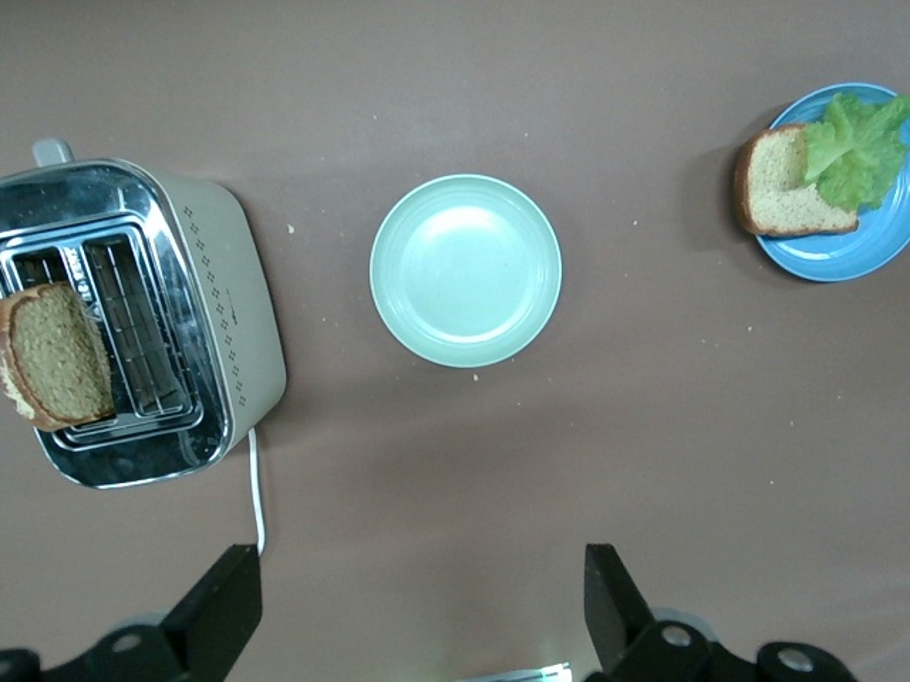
Pick the toaster as your reference: is the plate near (465, 263) to the left or to the right in the frame?

right

Would the fingertips end up beyond the toaster if the gripper moved forward exactly 100 millimetres? Yes or no?

No.

Picture the gripper moving 1000 millimetres forward the way it points: would its fingertips end up short of the plate near (465, 263)? Yes or no?

No.

